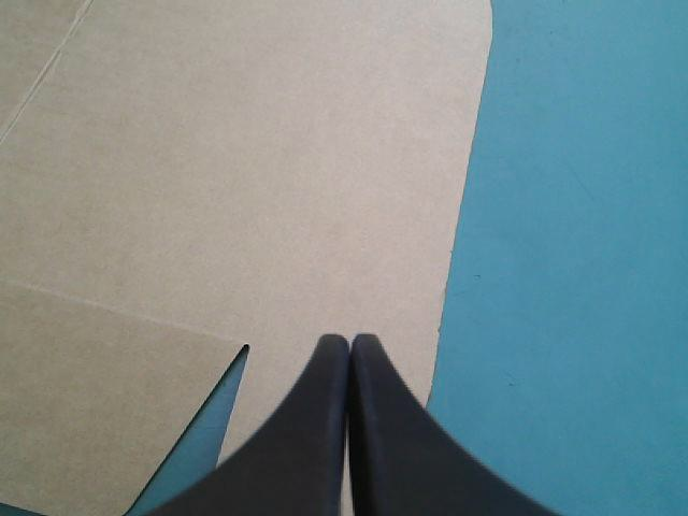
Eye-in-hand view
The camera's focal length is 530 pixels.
Camera distance of the spot at (230, 177)? A rough figure will do. Tell me briefly.
That's 33 cm.
Find the depth of the spot at (62, 295). A rough figure will do. Tell me briefly.
The depth is 29 cm.
So how far away from us is the spot at (396, 412) in this picture? A rough figure will do. Tell me briefly.
Estimated at 9 cm.
Depth estimate for the spot at (500, 131), please. A rough figure will do. Tell me briefly.
37 cm, roughly.
If I'm looking through this camera, how far away is the spot at (311, 229)? A rough figure will do. Tell me briefly.
Estimated at 32 cm.
